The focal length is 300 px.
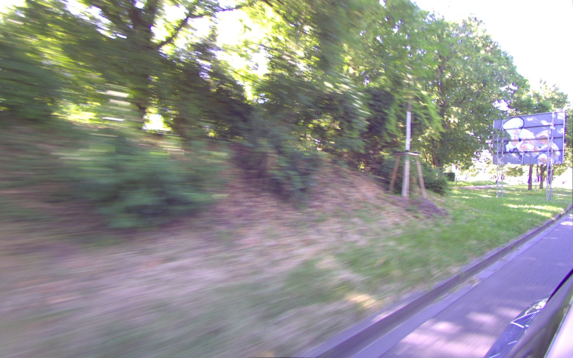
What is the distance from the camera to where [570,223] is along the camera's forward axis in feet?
32.2

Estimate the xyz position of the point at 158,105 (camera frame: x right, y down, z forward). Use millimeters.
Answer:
(-2506, -1361, 5971)

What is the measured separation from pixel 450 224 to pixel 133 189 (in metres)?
6.42

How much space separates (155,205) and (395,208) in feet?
17.8

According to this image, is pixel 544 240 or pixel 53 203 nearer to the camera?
pixel 53 203

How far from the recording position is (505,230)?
22.8ft

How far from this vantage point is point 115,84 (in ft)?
11.5

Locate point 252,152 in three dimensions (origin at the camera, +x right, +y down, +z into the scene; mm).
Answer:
(-596, -432, 5738)

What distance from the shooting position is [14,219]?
3.11m

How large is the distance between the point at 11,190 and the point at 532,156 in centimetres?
2378

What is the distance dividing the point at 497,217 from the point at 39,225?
986 centimetres

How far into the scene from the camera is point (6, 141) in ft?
13.3

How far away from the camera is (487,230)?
649cm

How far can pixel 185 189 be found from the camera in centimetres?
365

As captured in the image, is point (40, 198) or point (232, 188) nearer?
point (40, 198)

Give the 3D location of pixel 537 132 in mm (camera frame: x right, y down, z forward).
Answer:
(15543, -2521, 18066)

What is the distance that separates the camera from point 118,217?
9.86ft

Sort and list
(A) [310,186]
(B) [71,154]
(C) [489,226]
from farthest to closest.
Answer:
(C) [489,226]
(A) [310,186]
(B) [71,154]

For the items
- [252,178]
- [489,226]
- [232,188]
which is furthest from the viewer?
[489,226]

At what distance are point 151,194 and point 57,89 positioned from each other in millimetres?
2708

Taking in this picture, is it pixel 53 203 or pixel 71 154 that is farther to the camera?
pixel 53 203

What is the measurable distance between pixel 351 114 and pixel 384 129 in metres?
1.27

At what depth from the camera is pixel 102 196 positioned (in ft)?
10.2
